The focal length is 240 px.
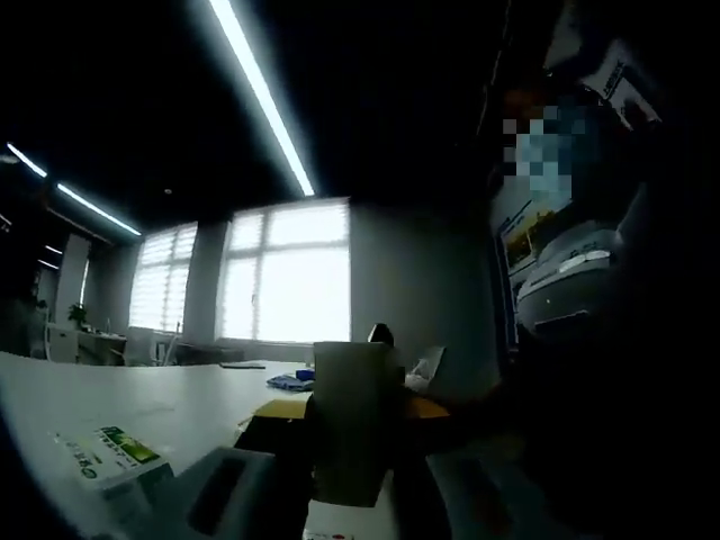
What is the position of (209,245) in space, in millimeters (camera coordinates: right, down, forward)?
(-2203, -587, 3050)

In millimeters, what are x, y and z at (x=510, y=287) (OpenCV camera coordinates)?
(1539, 23, 2057)

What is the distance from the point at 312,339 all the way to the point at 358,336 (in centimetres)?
51.4

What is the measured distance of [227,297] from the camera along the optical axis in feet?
9.301

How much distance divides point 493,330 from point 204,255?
394.9 cm

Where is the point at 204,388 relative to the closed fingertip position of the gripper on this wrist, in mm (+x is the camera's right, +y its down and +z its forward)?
(-545, 319, 543)

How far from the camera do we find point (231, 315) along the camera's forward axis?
2767 mm

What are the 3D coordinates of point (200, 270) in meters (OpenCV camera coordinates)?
(-2.300, -0.214, 2.968)

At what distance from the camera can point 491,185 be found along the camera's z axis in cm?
231.4

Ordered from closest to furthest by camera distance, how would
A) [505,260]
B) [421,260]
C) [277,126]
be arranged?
[277,126], [505,260], [421,260]

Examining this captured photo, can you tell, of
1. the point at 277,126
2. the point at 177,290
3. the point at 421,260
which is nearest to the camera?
the point at 277,126

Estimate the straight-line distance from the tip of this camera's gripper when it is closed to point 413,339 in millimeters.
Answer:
2405

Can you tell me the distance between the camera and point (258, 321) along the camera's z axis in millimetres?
2698

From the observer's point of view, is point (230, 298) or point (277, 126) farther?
point (230, 298)

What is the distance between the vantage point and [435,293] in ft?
8.126

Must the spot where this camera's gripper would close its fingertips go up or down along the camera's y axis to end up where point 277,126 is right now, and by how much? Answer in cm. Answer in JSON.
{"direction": "up", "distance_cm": 131.7}

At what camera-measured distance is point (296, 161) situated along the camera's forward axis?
6.559 feet

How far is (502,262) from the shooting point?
7.253ft

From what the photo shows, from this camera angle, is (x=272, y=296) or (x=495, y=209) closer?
(x=495, y=209)

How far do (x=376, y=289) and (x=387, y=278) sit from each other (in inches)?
6.87

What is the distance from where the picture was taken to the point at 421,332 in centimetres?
240.1

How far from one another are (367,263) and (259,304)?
1.391 metres

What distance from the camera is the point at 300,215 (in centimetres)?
295.9

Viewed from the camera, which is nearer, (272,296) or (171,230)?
(272,296)

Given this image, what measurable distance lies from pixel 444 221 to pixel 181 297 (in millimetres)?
3853

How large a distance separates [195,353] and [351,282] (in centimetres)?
219.9

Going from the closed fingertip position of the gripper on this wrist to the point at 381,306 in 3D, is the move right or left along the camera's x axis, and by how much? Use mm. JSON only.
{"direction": "right", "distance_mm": 262}
